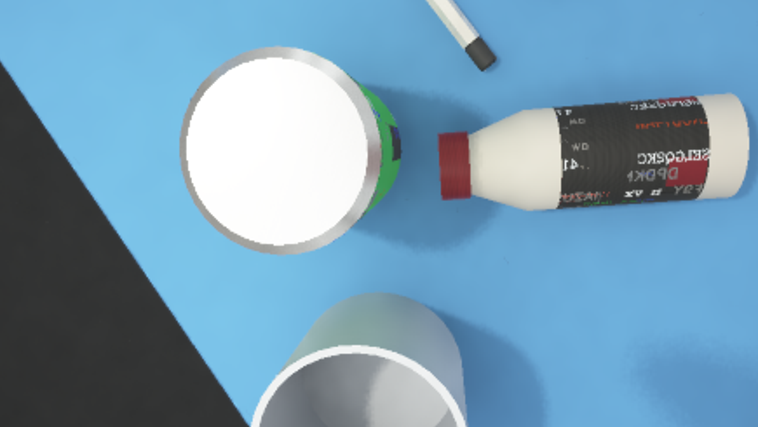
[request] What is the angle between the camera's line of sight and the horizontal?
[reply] around 83 degrees
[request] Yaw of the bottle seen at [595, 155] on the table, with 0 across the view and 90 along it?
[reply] around 4 degrees
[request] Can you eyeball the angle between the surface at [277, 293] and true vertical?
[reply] around 90 degrees
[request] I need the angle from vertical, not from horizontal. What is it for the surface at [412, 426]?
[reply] around 90 degrees
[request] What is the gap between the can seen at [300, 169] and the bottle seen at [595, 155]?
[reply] around 0.02 m
